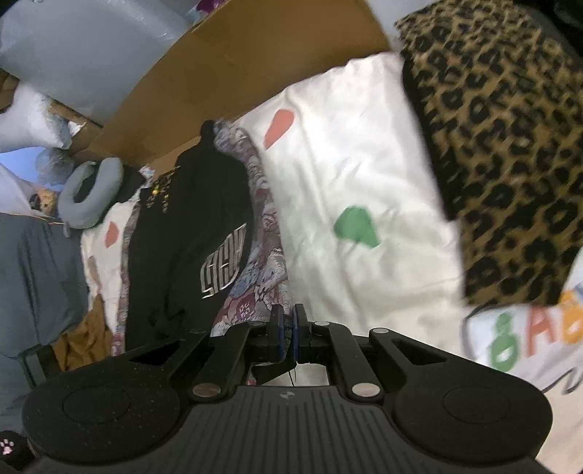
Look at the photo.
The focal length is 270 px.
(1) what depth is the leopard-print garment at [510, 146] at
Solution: I'd say 14.3 cm.
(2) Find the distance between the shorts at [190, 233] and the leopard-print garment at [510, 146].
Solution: Somewhere around 44.8 cm.
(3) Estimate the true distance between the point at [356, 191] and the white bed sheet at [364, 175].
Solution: Approximately 2.2 cm.
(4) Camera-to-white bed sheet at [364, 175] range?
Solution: About 28.2 cm.
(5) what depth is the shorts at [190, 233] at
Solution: I'd say 43.6 cm.
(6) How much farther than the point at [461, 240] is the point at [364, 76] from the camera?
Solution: It's 10.8 cm deeper.
